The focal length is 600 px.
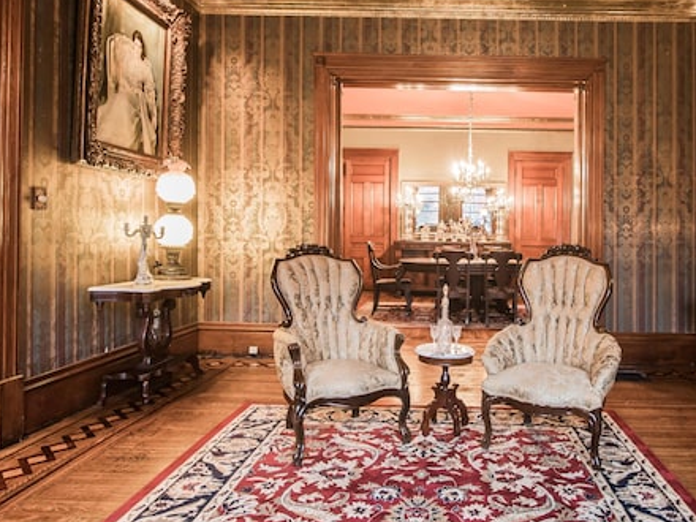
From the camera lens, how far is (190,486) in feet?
9.15

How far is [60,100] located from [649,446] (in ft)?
13.9

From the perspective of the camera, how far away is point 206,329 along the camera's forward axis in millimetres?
6027

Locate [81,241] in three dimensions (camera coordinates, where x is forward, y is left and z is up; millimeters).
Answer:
(4132, 1824, 131)

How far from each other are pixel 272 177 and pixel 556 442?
3.78m

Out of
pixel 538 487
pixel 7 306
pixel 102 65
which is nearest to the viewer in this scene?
pixel 538 487

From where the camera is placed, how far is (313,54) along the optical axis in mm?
6051

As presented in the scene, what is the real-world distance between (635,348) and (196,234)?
14.7 ft

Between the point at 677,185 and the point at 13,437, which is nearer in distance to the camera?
the point at 13,437

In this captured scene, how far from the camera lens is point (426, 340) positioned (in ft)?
22.3

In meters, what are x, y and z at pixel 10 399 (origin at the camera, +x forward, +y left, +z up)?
(3.37, 1.91, -0.78)

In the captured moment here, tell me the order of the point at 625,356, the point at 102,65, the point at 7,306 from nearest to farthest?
1. the point at 7,306
2. the point at 102,65
3. the point at 625,356

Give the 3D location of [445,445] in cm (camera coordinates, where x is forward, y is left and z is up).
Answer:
(340, -56, -107)

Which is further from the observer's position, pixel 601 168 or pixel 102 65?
pixel 601 168

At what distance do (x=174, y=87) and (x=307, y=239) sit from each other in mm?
1845

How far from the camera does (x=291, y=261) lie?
3.91 meters

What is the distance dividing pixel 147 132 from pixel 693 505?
4.39 meters

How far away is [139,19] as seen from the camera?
4.66 meters

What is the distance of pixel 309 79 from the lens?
19.9 ft

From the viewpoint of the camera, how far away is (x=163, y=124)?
16.6ft

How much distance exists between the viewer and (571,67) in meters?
5.92

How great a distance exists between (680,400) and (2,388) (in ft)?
15.1

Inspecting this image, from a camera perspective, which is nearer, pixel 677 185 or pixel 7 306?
pixel 7 306
